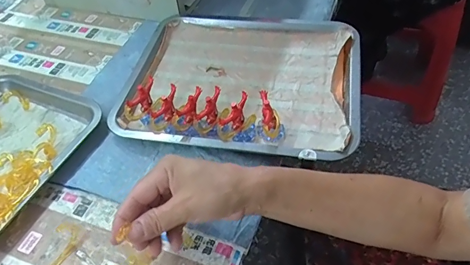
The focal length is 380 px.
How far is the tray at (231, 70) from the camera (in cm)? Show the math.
Edge pixels: (108, 113), (359, 123)
Actual size ≈ 35.0 cm
Size in pixels = √((359 - 108)² + (123 - 113)²) = 251 px
Depth = focal length × actual size / size in pixels = 380 × 35.0 / 251 = 53.0 cm
